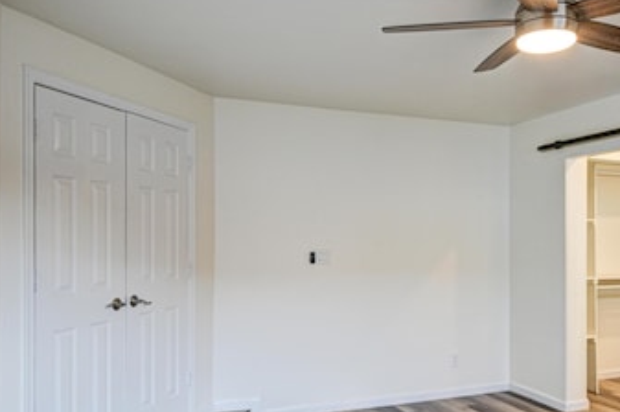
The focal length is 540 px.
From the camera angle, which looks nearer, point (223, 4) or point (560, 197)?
point (223, 4)

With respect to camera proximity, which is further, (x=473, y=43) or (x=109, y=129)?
(x=109, y=129)

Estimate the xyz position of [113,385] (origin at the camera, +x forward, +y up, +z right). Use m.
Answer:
(3.36, -1.08, -1.16)

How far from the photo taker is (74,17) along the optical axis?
9.38 feet

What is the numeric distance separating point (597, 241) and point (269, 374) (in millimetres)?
3570

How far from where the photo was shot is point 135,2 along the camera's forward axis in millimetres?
2641

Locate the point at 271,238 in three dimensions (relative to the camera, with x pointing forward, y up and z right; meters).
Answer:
(4.42, -0.26, -0.29)

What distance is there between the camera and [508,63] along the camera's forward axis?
3179 mm

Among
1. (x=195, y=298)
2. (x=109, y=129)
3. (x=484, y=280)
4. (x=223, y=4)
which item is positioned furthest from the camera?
(x=484, y=280)

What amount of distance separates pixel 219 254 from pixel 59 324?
1.45 m

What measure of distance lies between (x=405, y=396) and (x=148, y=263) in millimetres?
2499

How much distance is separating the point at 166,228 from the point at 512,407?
10.4 ft

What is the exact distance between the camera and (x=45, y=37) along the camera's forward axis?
296 cm

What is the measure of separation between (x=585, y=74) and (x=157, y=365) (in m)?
3.40

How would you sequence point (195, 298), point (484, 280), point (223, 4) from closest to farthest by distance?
point (223, 4) < point (195, 298) < point (484, 280)

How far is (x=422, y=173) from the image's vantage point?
4.81m

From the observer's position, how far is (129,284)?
350cm

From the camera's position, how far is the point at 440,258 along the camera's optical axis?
15.8 ft

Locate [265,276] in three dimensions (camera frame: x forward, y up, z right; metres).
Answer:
(4.40, -0.57, -0.34)

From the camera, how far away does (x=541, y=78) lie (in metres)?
3.45

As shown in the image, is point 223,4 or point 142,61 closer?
point 223,4

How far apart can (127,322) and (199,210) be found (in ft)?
3.29

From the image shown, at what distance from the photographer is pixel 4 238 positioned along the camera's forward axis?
273 cm
